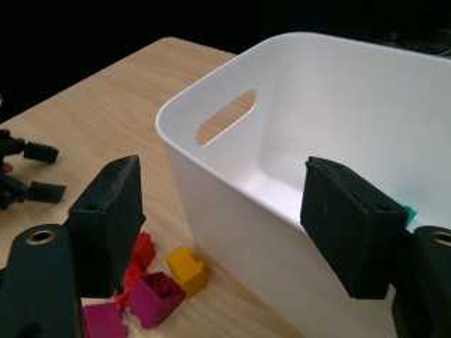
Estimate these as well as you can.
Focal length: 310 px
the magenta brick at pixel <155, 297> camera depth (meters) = 0.242
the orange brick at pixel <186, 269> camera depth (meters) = 0.255
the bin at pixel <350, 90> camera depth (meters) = 0.273
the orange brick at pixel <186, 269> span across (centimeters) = 2.5
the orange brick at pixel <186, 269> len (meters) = 0.042
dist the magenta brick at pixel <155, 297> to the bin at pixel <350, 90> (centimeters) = 24.4
